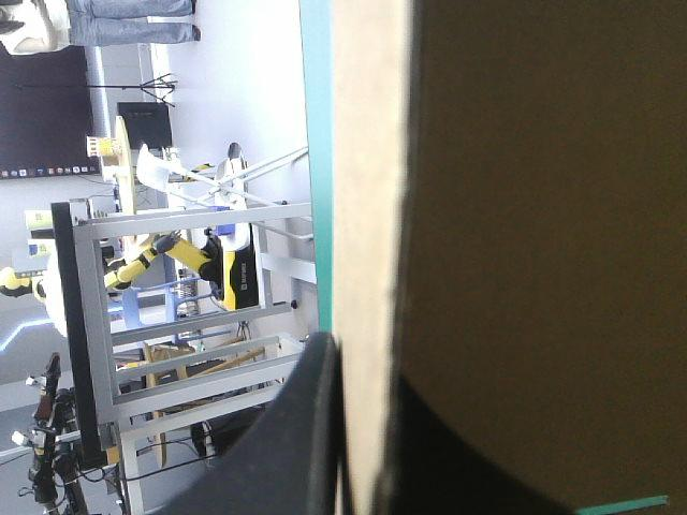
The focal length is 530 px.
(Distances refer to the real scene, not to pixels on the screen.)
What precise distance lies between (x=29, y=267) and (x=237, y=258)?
103.7cm

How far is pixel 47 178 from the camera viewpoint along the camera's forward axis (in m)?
4.61

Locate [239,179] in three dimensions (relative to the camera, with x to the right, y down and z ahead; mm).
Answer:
(-406, -211, 2170)

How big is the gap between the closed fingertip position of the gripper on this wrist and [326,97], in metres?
0.42

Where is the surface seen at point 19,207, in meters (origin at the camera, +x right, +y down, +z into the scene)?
(-2.697, -0.200, 4.533)

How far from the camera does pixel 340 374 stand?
0.332 ft

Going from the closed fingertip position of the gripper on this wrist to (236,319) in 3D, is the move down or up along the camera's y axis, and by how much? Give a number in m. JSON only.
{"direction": "down", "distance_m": 0.414}

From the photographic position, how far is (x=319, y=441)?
0.07m

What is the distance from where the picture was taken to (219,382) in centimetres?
171.6

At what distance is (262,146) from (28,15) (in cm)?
211.4

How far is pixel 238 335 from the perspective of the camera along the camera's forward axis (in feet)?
11.03

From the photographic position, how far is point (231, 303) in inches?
117.09

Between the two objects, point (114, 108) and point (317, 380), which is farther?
point (114, 108)

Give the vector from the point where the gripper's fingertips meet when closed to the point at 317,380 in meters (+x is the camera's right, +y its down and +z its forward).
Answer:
(-0.005, -0.005, -0.027)

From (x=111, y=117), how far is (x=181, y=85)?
2.946 ft

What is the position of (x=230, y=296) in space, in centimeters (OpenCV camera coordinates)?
(-61.1, 36.8, 297.8)

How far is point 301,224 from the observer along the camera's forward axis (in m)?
2.40

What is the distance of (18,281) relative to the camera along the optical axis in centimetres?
285.2

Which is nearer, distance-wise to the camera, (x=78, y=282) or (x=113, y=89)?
(x=78, y=282)

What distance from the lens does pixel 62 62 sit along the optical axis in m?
4.50

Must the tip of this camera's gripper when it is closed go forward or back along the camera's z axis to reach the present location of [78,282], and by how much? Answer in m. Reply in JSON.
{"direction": "forward", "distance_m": 1.336}

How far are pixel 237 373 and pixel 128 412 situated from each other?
0.34 m

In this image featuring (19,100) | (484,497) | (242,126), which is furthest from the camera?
(19,100)

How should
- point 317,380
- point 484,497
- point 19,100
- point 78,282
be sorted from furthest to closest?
point 19,100
point 78,282
point 317,380
point 484,497

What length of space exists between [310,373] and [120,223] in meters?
1.58

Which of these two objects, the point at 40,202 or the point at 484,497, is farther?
the point at 40,202

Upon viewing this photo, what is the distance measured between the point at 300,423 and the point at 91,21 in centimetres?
431.8
